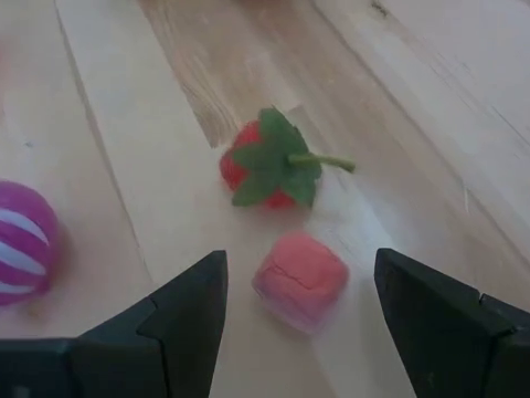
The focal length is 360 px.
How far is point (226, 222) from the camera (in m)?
0.143
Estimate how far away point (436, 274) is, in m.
0.085
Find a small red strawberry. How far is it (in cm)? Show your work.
Pixel: (271, 169)
Edges: (234, 142), (313, 197)
Apparent span = sqrt((313 - 234)**2 + (197 - 142)**2) = 96 px
Real span ~ 3.4 cm
Depth = focal length * real span / apparent span = 360 * 3.4 / 96 = 12.8 cm
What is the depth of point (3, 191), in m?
0.120
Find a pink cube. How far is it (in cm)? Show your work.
Pixel: (300, 280)
Edges: (278, 315), (324, 245)
Apparent span = sqrt((324 - 278)**2 + (315 - 245)**2) = 84 px
Real span ~ 2.6 cm
Depth = focal length * real span / apparent span = 360 * 2.6 / 84 = 11.1 cm
